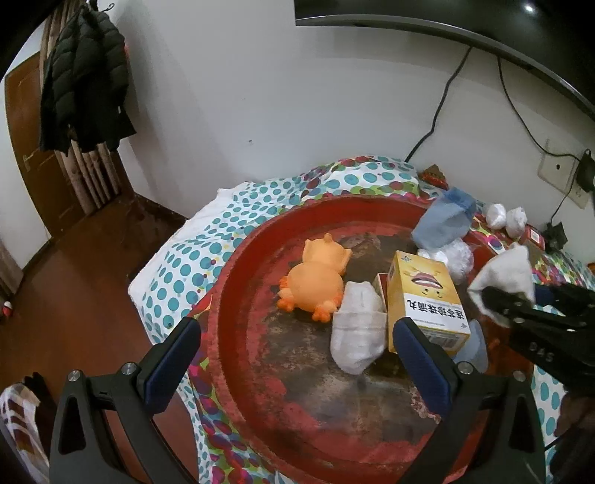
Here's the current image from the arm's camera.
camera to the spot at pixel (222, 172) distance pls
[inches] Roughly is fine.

Around 32in

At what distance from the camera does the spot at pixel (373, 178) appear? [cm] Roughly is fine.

Around 37cm

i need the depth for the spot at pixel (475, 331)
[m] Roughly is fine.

Around 0.15m

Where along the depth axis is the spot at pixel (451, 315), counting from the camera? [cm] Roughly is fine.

Around 12cm

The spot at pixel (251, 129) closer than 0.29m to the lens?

No

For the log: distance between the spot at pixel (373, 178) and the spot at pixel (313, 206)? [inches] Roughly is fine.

Around 6in

